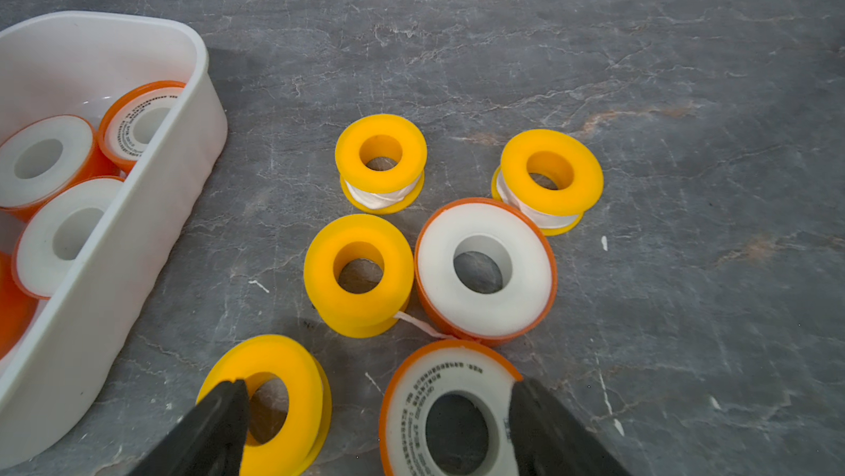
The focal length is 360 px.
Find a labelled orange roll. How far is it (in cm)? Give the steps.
Location: (134, 117)
Edge pixels: (108, 158), (157, 81)
Size in the image = √((157 − 108)² + (158 − 81)²) = 91 px
Actual size ≈ 6.3 cm
Depth = focal length × actual size ÷ size in the image = 360 × 6.3 ÷ 91 = 24.9 cm
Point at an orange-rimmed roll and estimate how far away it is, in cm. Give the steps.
Location: (482, 226)
Edge pixels: (415, 250), (555, 292)
Size in the image = √((555 − 415)² + (292 − 250)²) = 146 px
Actual size ≈ 7.3 cm
Depth = focal length × actual size ÷ size in the image = 360 × 7.3 ÷ 146 = 18.0 cm
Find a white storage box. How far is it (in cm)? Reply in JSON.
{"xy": [64, 62], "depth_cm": 26.1}
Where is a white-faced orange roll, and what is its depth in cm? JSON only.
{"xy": [49, 155], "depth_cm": 23.9}
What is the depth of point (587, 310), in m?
0.196
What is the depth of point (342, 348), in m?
0.193
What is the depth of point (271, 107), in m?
0.282
